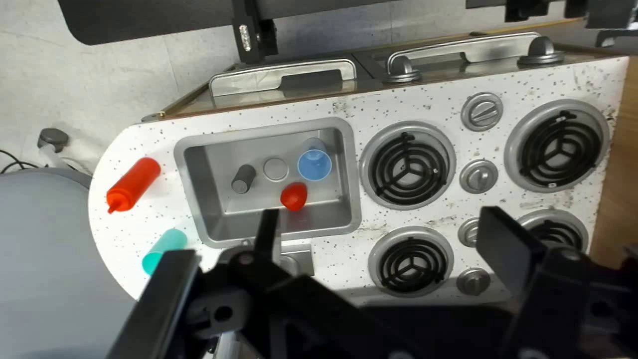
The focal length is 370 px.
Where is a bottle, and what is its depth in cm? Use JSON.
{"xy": [131, 186], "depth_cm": 45.1}
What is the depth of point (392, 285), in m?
0.587
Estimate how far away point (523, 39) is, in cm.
56.9
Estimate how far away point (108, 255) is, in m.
0.577
